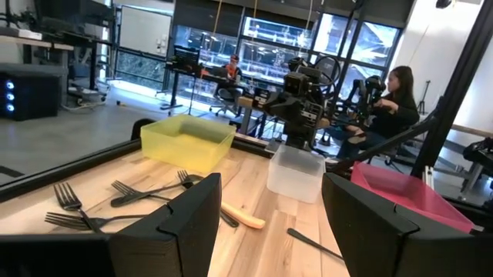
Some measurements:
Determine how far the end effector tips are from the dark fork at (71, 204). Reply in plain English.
The straight-line distance between the gripper tips and the dark fork at (71, 204) is 38 cm.
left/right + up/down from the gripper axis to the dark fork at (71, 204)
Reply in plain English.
In gripper coordinates, pointing the fingers straight at the dark fork at (71, 204) calls for a shift of 27 cm to the left and 16 cm down.
